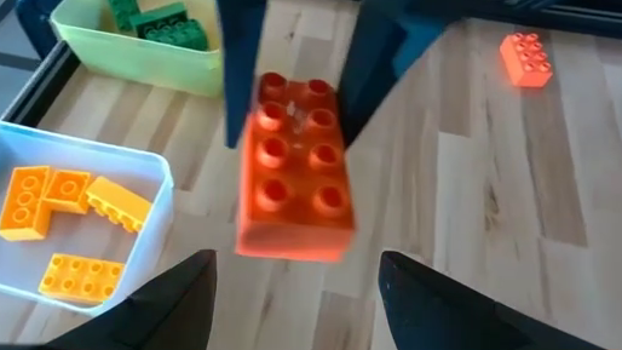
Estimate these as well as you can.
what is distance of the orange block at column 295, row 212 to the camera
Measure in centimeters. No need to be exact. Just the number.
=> 11
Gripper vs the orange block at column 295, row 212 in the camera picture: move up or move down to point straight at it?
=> up
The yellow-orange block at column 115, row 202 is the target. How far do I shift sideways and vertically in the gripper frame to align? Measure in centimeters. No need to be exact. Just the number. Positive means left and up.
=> (14, -6)
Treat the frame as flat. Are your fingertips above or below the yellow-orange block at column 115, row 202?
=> below
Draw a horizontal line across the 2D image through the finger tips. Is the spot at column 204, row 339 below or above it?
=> below
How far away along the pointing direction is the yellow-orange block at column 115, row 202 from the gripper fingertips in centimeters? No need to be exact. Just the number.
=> 21
